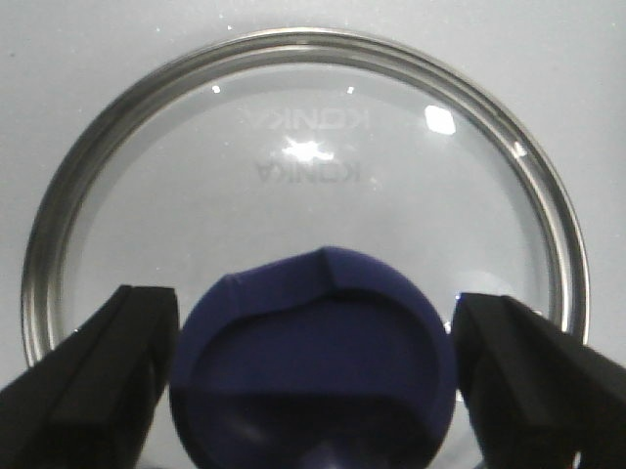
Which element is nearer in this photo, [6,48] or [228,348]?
[228,348]

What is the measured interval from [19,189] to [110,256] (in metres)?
0.036

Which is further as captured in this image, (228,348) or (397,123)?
(397,123)

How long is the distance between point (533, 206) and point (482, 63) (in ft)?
0.159

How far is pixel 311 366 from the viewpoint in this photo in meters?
0.106

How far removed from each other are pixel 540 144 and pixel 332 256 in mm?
93

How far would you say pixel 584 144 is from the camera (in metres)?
0.157

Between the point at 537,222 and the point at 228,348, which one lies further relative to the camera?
the point at 537,222

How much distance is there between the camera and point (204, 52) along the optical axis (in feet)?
0.496

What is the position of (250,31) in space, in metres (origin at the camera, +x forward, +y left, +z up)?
(0.153, 0.020, 0.057)

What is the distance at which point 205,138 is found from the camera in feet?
0.509

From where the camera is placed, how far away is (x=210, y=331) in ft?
0.335

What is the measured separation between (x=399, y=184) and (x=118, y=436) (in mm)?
111

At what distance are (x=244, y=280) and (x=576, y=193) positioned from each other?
0.117 meters

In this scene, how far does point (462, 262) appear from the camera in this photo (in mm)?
159

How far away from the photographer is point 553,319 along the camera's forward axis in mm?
161

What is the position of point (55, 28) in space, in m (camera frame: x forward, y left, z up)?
(0.152, 0.081, 0.058)

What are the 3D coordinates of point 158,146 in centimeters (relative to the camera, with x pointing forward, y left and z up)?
(15.5, 5.0, 2.2)

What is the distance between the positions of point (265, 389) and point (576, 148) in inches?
4.87

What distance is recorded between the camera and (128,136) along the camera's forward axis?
0.154 metres

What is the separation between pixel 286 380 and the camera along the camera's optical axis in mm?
106
